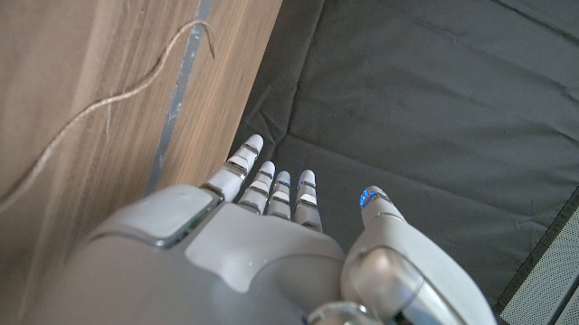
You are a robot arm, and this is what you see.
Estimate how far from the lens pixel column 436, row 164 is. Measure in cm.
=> Around 49.0 centimetres.
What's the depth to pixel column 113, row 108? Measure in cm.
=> The depth is 13.0 centimetres.
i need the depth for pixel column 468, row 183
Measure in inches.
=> Roughly 19.8 inches from the viewpoint.
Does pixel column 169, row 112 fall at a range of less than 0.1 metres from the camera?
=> No.
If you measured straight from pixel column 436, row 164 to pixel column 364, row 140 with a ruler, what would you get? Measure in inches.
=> Roughly 7.5 inches in a straight line.
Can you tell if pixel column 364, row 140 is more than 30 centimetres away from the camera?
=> Yes.
